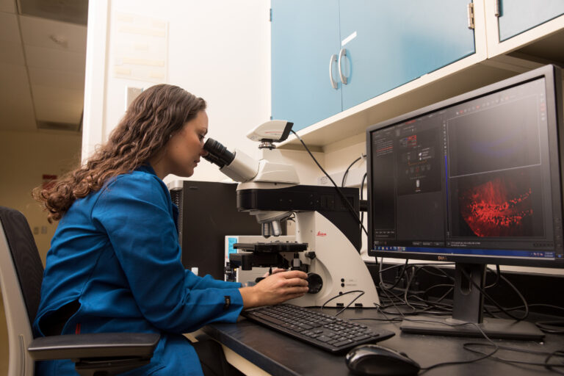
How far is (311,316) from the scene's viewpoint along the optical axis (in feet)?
2.60

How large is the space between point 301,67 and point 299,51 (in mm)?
79

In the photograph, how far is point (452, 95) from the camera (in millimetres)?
1252

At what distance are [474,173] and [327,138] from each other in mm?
1119

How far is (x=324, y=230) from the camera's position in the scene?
1093 mm

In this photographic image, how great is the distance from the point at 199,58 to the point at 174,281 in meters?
1.48

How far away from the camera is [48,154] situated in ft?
19.3

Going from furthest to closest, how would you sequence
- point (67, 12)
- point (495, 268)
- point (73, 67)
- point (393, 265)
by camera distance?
1. point (73, 67)
2. point (67, 12)
3. point (393, 265)
4. point (495, 268)

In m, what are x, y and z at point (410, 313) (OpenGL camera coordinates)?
(0.31, -0.30, -0.94)

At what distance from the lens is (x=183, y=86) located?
194cm

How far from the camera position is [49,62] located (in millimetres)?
3613

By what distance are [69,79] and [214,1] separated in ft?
8.86

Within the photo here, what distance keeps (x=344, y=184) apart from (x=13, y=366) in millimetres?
1378

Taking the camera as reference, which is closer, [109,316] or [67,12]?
[109,316]

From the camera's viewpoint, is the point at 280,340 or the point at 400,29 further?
the point at 400,29

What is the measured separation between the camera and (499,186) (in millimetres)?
729

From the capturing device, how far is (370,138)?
3.39 ft

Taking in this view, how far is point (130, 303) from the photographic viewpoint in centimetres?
81

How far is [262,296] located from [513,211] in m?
0.55

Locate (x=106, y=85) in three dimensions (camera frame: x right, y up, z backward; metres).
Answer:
(-0.80, 0.47, -1.79)

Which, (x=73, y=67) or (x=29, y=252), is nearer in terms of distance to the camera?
(x=29, y=252)

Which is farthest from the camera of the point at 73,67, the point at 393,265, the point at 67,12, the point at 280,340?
the point at 73,67

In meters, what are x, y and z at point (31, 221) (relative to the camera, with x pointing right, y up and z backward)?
(-3.56, -0.47, -5.57)
